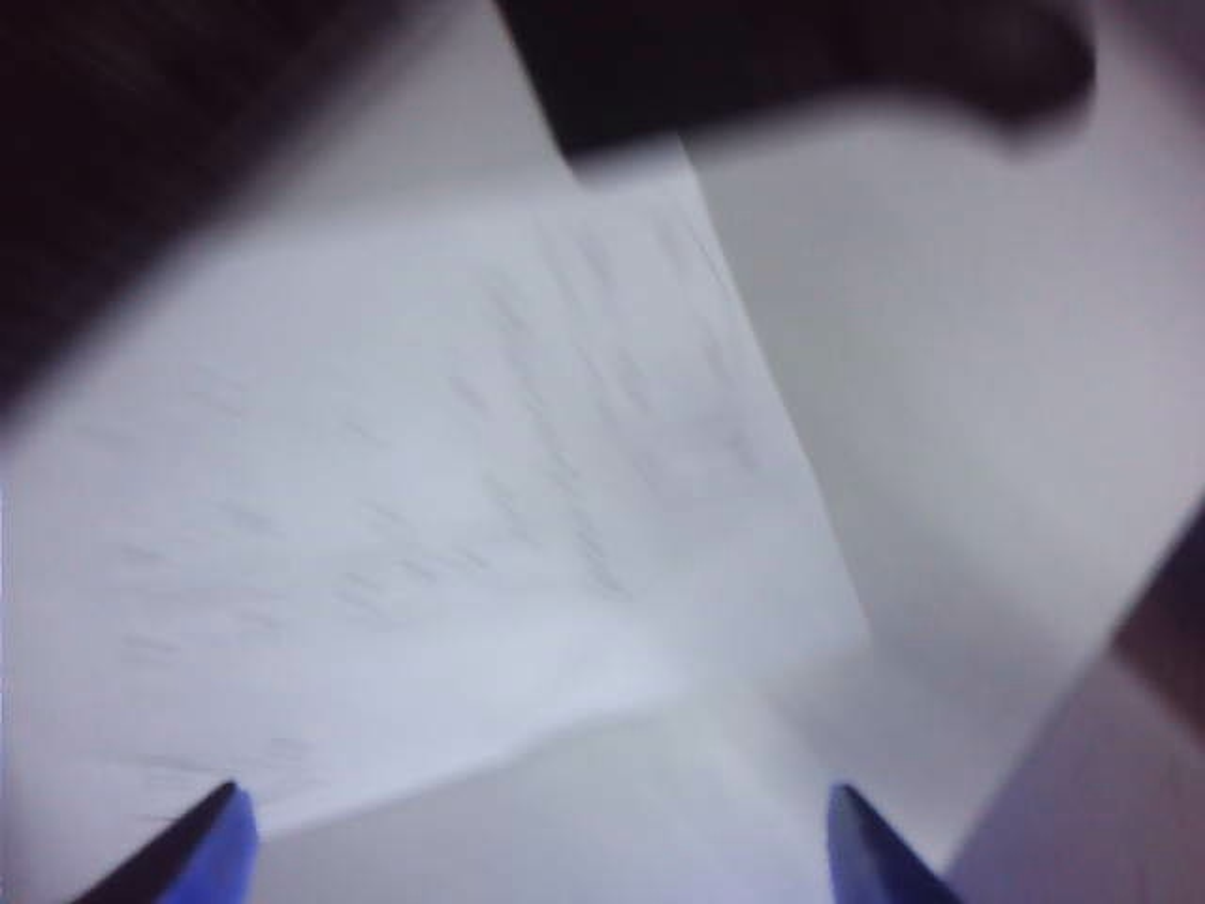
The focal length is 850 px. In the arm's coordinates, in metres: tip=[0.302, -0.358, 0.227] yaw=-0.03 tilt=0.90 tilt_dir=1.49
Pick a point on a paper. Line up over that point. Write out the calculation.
Paper: pixel (400, 500)
Going straight down, the gripper lands at: (541, 805)
Offset right in the picture ≈ -0.058 m
Offset up in the picture ≈ 0.102 m
Picture right, in the arm's axes = (cos(yaw), sin(yaw)) = (cos(-0.03), sin(-0.03)) = (1.000, -0.030)
Picture up, in the arm's axes = (-sin(yaw), cos(yaw)) = (0.030, 1.000)
Move = offset right × picture right + offset up × picture up = -0.058 × (1.000, -0.030) + 0.102 × (0.030, 1.000) = (-0.055, 0.104) m
New position = tip + move = (0.302, -0.358) + (-0.055, 0.104) = (0.247, -0.254) m
Length of the move = √((-0.055)² + 0.104²) = 0.118 m
Lined up already (within 0.02 m)? 0.118 ≥ 0.02, so no
